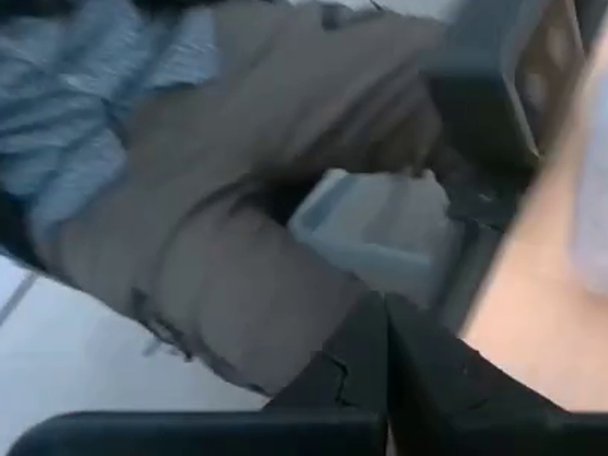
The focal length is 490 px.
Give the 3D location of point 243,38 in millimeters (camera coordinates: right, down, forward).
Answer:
(-69, -218, 567)

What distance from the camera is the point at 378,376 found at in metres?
0.07

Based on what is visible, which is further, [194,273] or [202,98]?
[202,98]

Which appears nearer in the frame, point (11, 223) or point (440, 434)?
point (440, 434)

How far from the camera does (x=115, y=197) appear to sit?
0.55m

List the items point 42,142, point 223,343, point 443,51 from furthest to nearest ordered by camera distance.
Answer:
point 42,142
point 223,343
point 443,51

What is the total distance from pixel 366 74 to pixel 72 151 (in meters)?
0.33

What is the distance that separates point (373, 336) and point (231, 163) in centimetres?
46.0

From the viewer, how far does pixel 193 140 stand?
0.54 m

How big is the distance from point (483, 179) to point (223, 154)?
1.311 feet

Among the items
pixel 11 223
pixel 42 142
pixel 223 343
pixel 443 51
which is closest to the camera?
pixel 443 51

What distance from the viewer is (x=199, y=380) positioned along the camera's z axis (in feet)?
3.69

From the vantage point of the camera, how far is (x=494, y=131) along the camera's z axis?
5.47 inches

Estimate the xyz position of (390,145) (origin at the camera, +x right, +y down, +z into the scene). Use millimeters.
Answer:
(92, -87, 510)

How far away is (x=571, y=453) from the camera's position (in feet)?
0.12

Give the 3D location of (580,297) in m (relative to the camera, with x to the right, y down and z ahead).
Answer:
(0.078, 0.020, 0.132)

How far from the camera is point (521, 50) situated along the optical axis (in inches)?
4.81

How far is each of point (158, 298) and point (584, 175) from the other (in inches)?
18.29

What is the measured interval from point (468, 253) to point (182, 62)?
491 mm

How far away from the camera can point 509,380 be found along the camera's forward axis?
2.54 inches

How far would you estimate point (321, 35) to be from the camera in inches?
20.84

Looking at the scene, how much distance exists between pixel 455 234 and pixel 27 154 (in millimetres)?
511

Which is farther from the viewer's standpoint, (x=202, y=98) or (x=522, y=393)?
(x=202, y=98)
